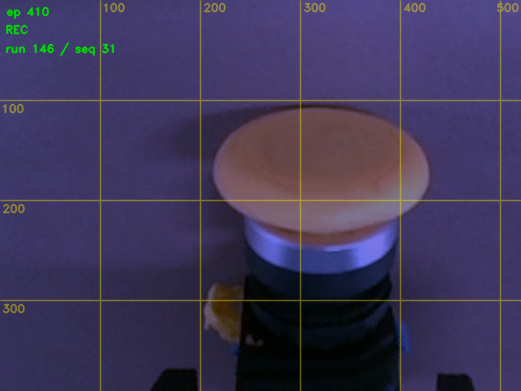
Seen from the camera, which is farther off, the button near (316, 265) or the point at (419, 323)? The more distant is the point at (419, 323).
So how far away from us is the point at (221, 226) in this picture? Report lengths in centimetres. It's 15.9 cm away.
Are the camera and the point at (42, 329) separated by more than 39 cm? No
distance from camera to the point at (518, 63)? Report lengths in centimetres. Approximately 13.8 cm.
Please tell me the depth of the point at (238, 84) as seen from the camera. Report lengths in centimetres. 14.4 cm or so.
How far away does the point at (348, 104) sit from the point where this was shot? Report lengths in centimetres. Maybe 14.5 cm.
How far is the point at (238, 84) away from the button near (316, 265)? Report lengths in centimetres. The distance is about 4.0 cm.
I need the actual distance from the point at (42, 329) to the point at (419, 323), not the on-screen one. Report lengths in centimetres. Around 8.6 cm.
